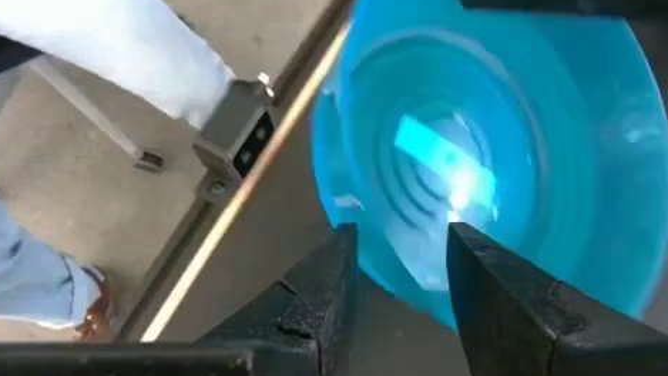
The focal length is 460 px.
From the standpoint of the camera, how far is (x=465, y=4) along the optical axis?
0.15 m

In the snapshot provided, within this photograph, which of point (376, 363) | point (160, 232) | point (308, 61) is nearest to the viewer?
point (376, 363)

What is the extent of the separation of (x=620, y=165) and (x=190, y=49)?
638mm

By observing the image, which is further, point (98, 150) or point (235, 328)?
point (98, 150)

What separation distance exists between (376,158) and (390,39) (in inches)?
1.53

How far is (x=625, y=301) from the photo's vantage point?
0.15 meters

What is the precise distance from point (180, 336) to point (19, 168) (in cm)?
102.0

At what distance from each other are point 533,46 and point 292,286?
136 millimetres

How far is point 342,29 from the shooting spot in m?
0.35

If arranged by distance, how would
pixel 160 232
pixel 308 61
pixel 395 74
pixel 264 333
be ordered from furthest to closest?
pixel 160 232
pixel 308 61
pixel 395 74
pixel 264 333

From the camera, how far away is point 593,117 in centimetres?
16.4

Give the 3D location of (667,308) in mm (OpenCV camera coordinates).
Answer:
(233, 84, 307)

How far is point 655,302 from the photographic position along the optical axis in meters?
0.31

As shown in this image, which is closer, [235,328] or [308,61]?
[235,328]

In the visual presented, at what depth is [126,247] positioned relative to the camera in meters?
1.05

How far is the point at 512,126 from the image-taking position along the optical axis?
0.17 metres

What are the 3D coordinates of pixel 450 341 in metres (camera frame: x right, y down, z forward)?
(0.075, 0.097, 0.294)

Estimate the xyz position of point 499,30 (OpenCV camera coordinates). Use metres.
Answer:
(0.059, -0.056, 0.160)

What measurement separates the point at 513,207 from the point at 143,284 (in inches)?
8.96

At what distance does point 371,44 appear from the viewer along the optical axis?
0.470ft

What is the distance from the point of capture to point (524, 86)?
6.60 inches

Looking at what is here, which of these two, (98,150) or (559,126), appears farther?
(98,150)

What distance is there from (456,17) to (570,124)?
0.196 ft
